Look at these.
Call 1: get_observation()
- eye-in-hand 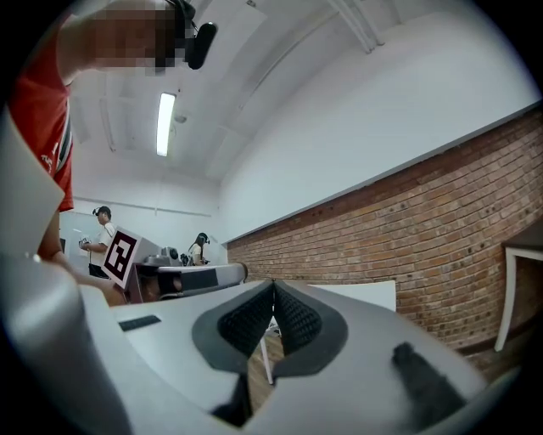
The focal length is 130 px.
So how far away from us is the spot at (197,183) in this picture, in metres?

3.06 m

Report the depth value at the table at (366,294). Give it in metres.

0.57 m

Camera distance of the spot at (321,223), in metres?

1.18 m

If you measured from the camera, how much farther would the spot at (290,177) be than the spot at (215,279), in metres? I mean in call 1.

1.25 m

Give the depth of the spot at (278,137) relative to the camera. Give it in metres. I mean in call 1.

1.63 m

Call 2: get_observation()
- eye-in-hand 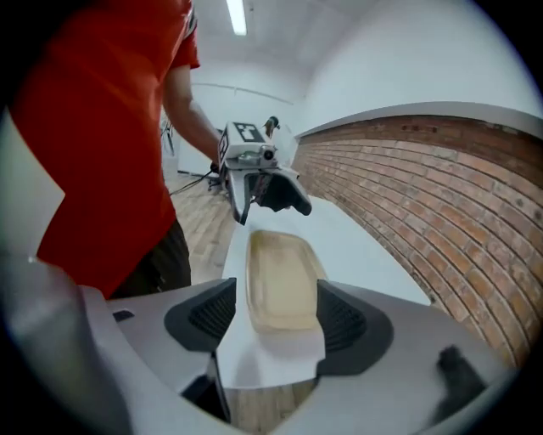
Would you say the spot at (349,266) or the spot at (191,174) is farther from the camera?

the spot at (191,174)

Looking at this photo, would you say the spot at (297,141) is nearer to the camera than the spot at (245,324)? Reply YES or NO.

NO

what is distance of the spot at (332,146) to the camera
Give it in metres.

1.25 m

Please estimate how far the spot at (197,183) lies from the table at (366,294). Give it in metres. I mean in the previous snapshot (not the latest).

3.78 m

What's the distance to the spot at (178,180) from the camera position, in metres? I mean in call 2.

2.40 m

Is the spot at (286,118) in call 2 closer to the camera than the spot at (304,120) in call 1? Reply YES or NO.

NO

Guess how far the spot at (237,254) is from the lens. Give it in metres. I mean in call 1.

2.49 m

